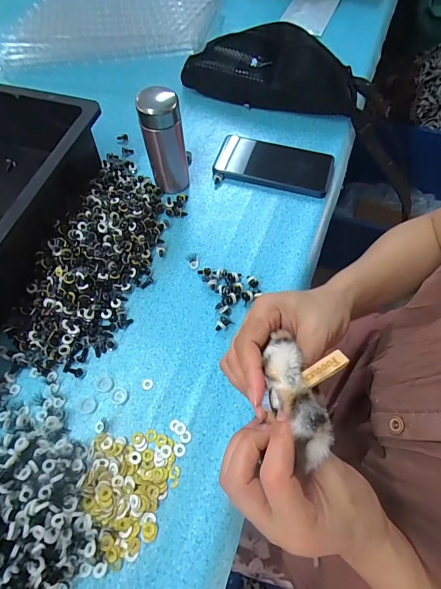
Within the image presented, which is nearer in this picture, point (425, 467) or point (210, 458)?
point (425, 467)

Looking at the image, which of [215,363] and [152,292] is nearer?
[215,363]

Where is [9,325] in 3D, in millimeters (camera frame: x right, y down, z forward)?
(-245, 36, 384)

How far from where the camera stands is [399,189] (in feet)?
4.419

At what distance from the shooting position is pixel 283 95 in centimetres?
52.7

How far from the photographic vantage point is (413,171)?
1.311 meters

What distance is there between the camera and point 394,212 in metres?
1.369

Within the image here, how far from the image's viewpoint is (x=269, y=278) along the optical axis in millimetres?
413

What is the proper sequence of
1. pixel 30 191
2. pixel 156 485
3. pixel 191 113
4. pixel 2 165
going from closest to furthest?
pixel 156 485, pixel 30 191, pixel 2 165, pixel 191 113

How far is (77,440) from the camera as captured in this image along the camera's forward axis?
32.9cm

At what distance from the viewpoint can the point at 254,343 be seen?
23.9 centimetres

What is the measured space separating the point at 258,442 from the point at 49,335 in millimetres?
270

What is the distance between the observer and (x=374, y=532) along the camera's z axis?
21.7cm

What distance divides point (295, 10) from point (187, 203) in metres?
0.602

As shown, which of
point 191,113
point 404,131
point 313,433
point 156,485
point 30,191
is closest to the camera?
point 313,433

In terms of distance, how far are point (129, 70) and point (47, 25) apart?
6.90 inches

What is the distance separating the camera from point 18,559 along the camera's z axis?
0.927ft

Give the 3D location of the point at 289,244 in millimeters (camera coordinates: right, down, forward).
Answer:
(91, -65, 435)

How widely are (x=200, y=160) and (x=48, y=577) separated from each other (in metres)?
0.510

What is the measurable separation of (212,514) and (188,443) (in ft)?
0.208

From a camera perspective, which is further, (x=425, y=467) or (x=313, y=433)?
(x=425, y=467)

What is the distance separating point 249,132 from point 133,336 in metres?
0.370

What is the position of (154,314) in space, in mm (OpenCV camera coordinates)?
(-79, 24, 394)
